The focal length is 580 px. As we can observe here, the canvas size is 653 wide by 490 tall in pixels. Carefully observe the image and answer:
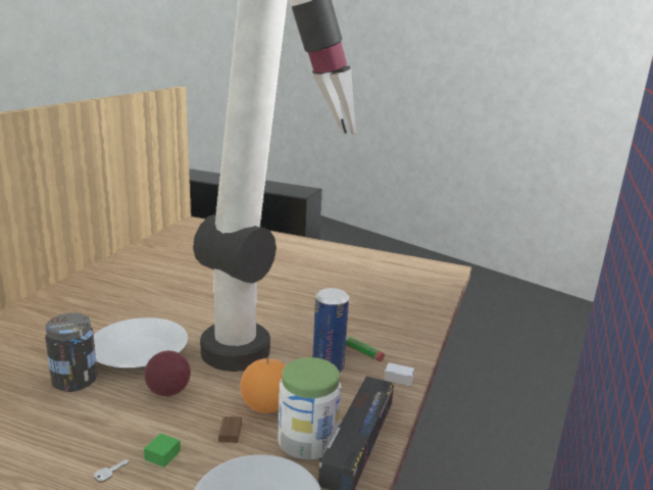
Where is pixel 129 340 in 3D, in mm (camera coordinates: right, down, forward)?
(-338, 163, 999)

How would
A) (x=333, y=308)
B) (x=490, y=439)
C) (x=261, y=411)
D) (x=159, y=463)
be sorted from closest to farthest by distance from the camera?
(x=159, y=463)
(x=261, y=411)
(x=333, y=308)
(x=490, y=439)

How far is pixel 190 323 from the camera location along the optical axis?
1.073 metres

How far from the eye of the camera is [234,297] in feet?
2.987

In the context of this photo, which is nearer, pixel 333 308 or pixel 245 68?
pixel 245 68

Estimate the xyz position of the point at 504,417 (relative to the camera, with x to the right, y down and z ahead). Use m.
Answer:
(0.702, 0.678, 2.301)

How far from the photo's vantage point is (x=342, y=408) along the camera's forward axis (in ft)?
2.820

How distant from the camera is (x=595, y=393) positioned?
109.3 centimetres

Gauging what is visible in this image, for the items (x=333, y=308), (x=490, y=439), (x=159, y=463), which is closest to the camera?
(x=159, y=463)

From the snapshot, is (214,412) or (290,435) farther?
(214,412)

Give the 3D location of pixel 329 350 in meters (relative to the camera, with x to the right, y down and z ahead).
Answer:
(0.004, 0.166, 0.916)

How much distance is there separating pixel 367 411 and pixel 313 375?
0.356 ft

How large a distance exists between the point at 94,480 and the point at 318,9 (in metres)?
0.768

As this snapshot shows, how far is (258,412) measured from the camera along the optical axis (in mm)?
841

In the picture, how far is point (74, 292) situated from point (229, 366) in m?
0.432

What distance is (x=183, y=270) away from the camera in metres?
1.292

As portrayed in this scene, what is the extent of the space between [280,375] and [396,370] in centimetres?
20.8

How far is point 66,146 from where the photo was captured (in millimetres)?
1168

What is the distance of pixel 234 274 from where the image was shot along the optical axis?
0.875 meters

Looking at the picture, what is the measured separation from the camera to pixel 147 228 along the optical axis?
1.466 metres

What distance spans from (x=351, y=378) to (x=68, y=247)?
0.679 meters

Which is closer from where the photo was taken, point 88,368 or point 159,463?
point 159,463

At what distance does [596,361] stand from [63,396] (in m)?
0.959
